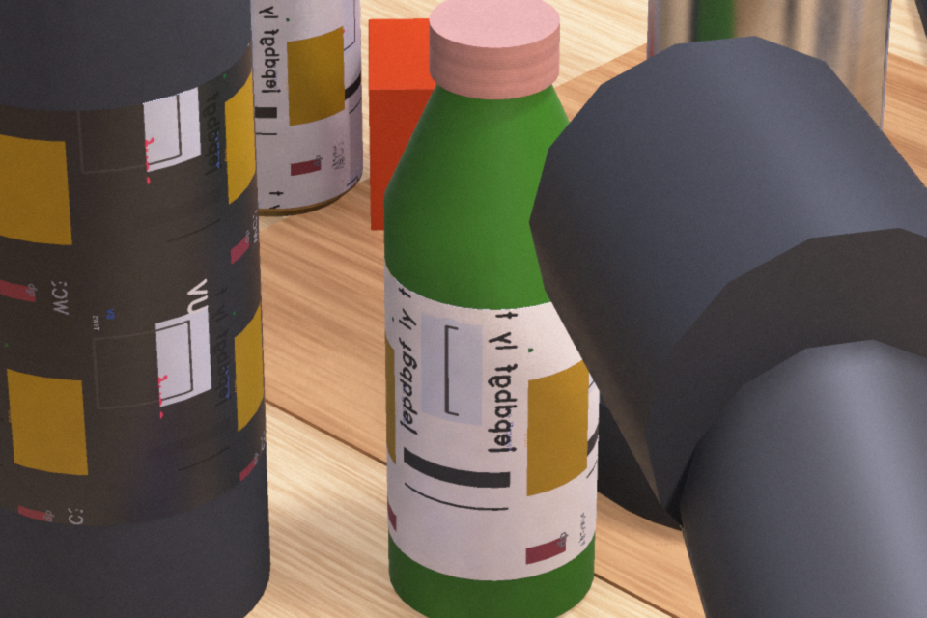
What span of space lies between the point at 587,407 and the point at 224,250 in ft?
0.321

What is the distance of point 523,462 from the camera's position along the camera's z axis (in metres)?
0.780

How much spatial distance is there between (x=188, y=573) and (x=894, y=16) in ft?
1.368

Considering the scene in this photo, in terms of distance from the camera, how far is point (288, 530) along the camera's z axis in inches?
33.21

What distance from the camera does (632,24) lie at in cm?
110.3

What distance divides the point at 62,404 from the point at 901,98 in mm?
387

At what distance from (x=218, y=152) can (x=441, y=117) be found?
0.171 ft

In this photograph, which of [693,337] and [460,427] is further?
[460,427]

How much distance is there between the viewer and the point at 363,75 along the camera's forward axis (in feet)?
3.511

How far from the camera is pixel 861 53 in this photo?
2.612ft

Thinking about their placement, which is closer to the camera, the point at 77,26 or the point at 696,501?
the point at 696,501

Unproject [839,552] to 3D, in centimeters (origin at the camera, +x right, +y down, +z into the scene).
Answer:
(4.7, 3.1, 41.3)

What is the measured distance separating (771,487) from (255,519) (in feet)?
1.292

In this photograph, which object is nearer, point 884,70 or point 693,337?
point 693,337

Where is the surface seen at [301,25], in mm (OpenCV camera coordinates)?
(-47, -82, 951)

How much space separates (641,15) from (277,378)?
0.261 metres

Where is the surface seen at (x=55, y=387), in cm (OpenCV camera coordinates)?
(-9.4, 1.8, 75.6)

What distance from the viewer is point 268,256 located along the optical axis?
96.4 cm

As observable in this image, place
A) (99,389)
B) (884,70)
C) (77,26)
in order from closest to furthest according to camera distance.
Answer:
(77,26)
(99,389)
(884,70)

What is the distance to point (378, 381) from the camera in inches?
35.59

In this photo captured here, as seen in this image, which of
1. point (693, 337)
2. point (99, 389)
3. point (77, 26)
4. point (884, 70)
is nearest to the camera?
point (693, 337)

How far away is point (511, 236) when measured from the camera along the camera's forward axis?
750 millimetres

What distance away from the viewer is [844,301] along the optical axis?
0.428 m
